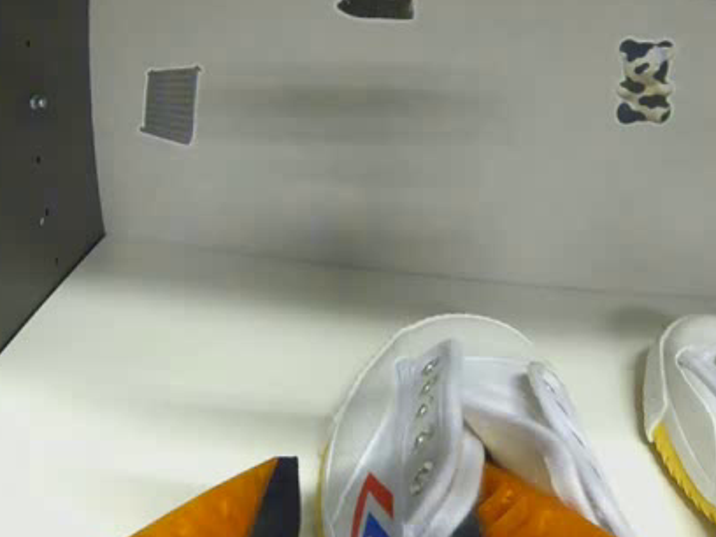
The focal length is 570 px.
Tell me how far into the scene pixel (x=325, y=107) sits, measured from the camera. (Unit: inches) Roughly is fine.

11 inches

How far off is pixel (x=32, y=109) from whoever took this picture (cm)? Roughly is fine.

22 centimetres

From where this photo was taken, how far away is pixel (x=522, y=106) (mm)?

269 millimetres

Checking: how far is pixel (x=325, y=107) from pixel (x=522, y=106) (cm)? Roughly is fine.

10 centimetres

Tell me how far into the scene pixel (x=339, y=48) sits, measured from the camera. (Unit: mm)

257 millimetres

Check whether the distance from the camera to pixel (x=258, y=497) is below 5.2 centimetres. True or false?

false

